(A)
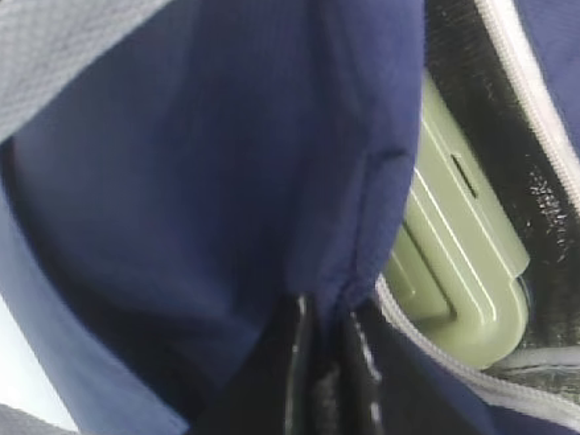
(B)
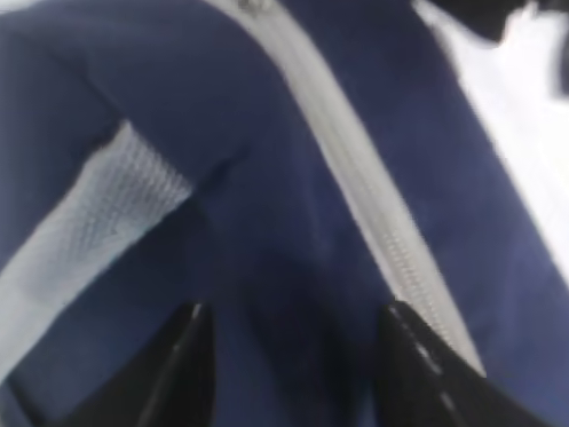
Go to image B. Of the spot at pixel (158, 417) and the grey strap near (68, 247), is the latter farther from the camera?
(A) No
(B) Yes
(B)
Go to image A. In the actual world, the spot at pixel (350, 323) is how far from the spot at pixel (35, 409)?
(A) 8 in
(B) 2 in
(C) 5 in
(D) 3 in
(A)
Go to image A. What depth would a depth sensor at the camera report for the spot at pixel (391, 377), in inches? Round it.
4 in
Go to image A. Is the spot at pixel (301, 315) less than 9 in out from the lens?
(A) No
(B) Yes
(B)
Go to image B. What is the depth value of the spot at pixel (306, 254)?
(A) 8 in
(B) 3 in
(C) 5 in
(C)
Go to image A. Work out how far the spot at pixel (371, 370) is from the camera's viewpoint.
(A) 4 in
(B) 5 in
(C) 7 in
(A)
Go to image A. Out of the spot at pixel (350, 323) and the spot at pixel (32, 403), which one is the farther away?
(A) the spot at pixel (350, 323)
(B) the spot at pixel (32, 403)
(B)
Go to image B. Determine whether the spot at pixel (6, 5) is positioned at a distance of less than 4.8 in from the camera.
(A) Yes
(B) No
(B)
